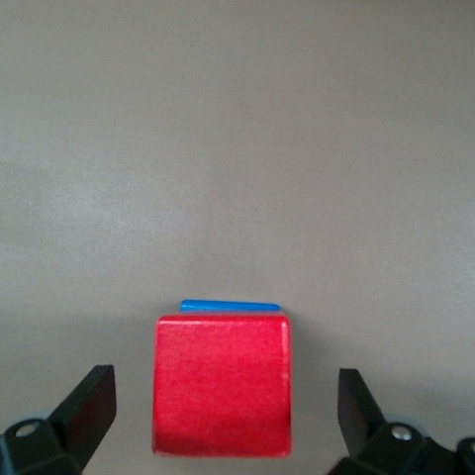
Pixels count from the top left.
fingertips → the red block at pixel (221, 387) = 3.2 centimeters
